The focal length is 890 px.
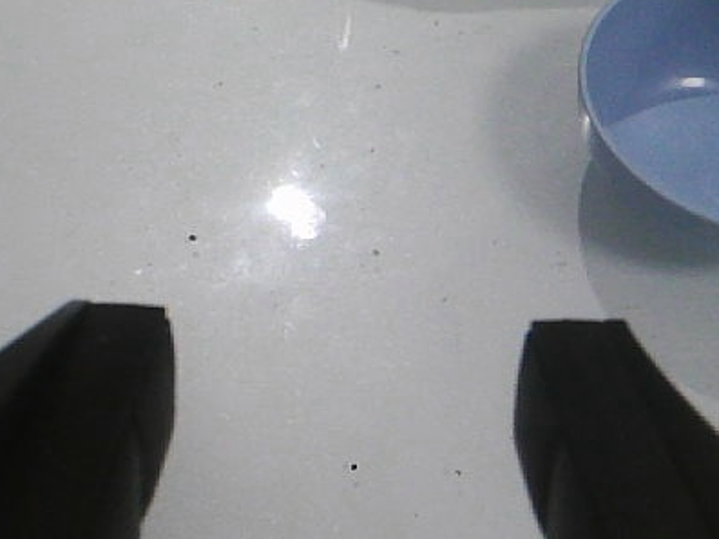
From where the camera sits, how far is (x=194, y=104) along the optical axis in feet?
1.345

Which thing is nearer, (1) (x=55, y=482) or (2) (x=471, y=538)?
(1) (x=55, y=482)

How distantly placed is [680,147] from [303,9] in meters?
0.193

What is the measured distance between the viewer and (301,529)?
1.071ft

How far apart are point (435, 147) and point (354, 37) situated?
0.076 m

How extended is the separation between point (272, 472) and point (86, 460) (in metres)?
0.253

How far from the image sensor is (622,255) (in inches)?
14.88

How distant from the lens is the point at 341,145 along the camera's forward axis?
1.312 feet

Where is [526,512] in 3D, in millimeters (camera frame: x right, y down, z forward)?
(59, 86, 330)

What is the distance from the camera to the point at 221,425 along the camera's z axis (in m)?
0.342

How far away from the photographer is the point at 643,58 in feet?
1.306

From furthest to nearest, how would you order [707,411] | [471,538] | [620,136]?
[620,136] > [707,411] > [471,538]

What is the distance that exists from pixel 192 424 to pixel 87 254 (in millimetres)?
88

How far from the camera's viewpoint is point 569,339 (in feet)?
0.355

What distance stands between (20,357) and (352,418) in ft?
0.831

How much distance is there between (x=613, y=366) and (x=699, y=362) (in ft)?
0.905

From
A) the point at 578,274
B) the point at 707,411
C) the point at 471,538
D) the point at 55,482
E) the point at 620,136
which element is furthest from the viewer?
the point at 620,136

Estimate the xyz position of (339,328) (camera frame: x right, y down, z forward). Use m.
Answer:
(-0.008, 0.023, 0.360)

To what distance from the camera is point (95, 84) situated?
16.31 inches

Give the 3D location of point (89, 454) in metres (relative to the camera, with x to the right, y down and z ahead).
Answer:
(-0.026, 0.018, 0.089)

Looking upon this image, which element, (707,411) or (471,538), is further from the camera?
(707,411)

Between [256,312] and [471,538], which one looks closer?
[471,538]

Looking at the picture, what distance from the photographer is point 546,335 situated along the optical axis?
0.359 feet
